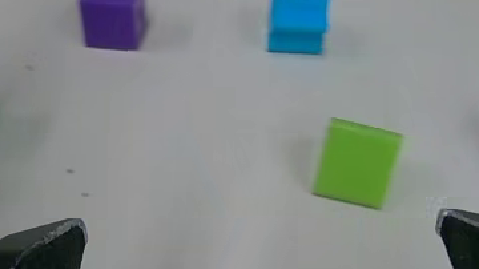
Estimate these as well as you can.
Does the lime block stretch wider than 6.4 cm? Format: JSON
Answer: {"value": false}
